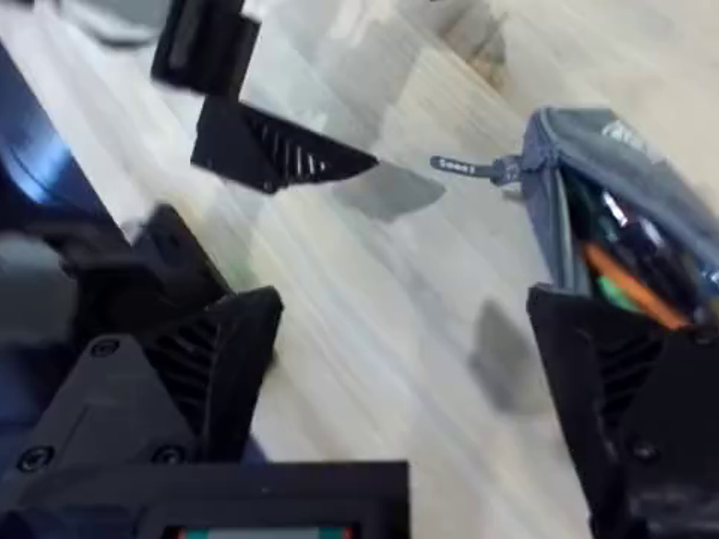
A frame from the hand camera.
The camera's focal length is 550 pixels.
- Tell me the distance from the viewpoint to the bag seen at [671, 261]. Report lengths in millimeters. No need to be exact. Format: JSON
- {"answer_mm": 303}
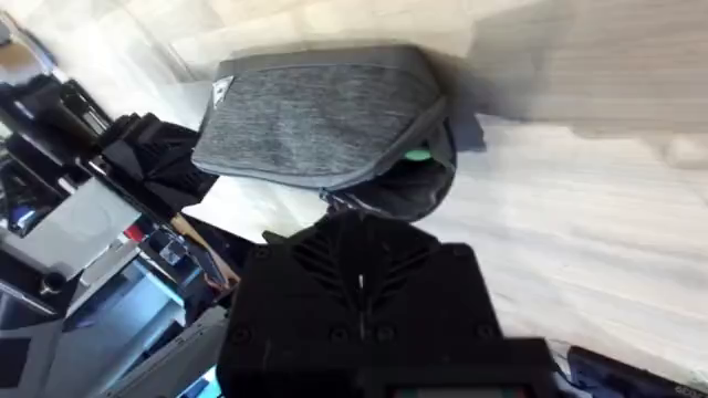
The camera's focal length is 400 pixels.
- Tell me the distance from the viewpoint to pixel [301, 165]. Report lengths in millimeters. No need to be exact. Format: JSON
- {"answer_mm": 243}
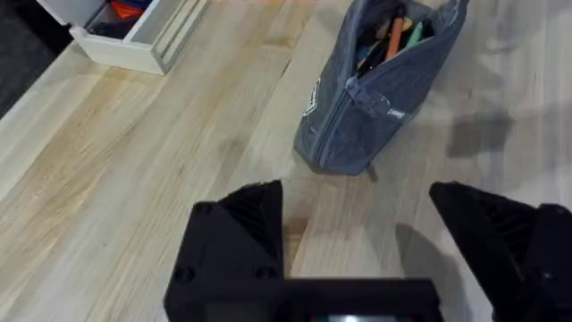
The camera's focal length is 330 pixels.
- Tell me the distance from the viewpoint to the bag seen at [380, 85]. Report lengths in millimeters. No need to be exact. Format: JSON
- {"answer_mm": 272}
